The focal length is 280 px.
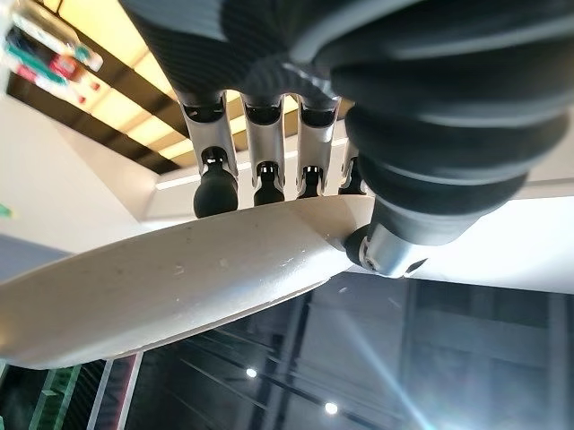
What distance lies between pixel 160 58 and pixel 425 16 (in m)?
0.07

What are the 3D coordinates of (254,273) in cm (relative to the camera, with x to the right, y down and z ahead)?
(-1.4, 1.5, 10.1)

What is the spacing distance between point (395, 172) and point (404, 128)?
0.01 m

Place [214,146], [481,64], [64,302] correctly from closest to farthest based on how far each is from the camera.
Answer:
[481,64] < [64,302] < [214,146]

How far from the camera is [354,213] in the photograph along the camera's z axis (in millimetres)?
121

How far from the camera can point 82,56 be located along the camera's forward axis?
0.76 m

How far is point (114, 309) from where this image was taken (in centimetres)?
9.2

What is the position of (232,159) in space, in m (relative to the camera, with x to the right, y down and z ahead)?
(-0.028, -0.033, 0.131)

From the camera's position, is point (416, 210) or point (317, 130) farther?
point (317, 130)

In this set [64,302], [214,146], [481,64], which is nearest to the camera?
[481,64]

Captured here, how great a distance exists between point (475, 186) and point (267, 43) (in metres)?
0.06

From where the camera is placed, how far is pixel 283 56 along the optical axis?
74mm

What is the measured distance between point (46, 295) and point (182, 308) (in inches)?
1.58

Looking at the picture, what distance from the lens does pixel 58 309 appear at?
0.289ft

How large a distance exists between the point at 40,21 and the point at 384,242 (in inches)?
37.68

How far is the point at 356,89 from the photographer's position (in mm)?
61

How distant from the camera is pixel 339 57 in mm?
59

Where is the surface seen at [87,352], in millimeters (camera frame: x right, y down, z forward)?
(-72, 43, 99)

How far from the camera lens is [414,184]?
6.4 cm

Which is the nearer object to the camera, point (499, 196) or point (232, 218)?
point (499, 196)

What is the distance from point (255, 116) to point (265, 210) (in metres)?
0.06

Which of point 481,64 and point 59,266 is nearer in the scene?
point 481,64

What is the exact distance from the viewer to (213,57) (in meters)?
0.08
